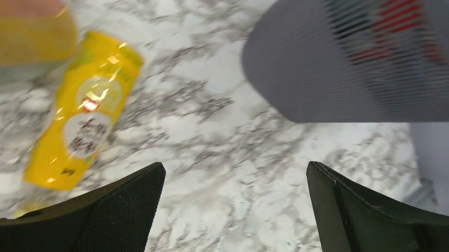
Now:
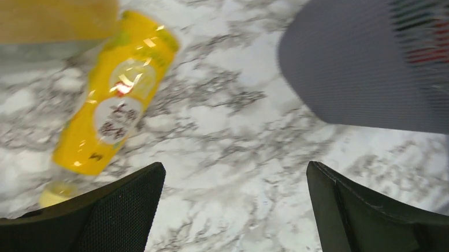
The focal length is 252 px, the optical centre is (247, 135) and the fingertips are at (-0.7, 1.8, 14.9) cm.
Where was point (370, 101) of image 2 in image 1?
[326, 98]
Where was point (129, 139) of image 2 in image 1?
[101, 153]
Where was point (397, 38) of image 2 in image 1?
[337, 40]
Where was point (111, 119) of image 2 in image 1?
[80, 134]
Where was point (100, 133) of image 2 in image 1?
[70, 148]
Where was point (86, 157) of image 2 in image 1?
[58, 173]
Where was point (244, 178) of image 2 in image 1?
[219, 181]
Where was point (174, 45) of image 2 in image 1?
[138, 60]
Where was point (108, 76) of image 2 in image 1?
[75, 93]
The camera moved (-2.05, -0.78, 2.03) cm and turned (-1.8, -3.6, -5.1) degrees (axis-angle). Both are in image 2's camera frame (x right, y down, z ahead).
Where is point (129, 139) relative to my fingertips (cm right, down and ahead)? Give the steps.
Same point in image 1: (101, 153)
Lens distortion: small
With the camera's turn undone = (101, 153) rotated by (1.8, 3.6, 5.1) degrees = (121, 133)
Disparity in x = 121 - 129 = -8 px, too small to triangulate
Depth by eye ≈ 30.8 cm
Right of the camera ≈ -14.6 cm
Down from the camera ≈ 0.4 cm
Offset = (right, down, depth) - fingertips = (-14.6, 0.4, 30.8) - (-0.7, 1.8, 14.9) = (-13.9, -1.4, 15.9) cm
Would the fingertips close on that exact spot? no
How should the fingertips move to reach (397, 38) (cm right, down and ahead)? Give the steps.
Same point in image 1: (337, 40)
Lens distortion: small
With the camera's turn undone = (337, 40) rotated by (1.8, 3.6, 5.1) degrees = (365, 38)
Disparity in x = 365 - 397 = -32 px
Pixels from centre = 365 - 247 = 118 px
Depth = (focal length · move right - pixels from centre · move ahead) / disparity = (252 · (-2.05) - 118 · 2.03) / (-32) = (-516.6 - 239.54) / (-32) = -756.14 / (-32) = 23.6 cm
Right of the camera ≈ 14.2 cm
Down from the camera ≈ -9.3 cm
Offset = (right, down, depth) - fingertips = (14.2, -9.3, 23.6) - (-0.7, 1.8, 14.9) = (14.9, -11.1, 8.7) cm
Would the fingertips close on that exact spot? no
